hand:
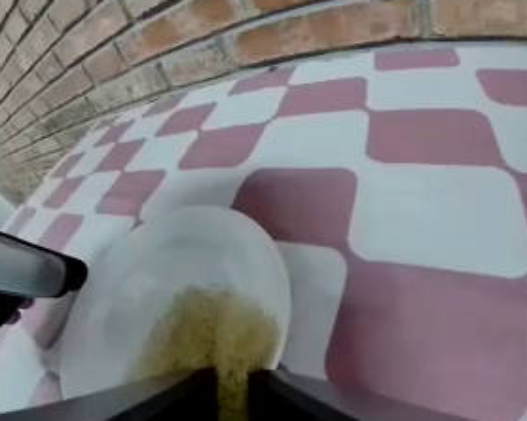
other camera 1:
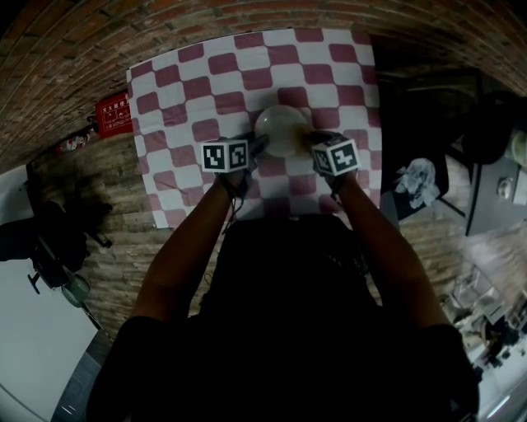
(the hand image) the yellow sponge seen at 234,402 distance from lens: 9.9cm
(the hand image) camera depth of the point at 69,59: 45.8cm
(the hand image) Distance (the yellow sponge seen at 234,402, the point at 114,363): 8.8cm
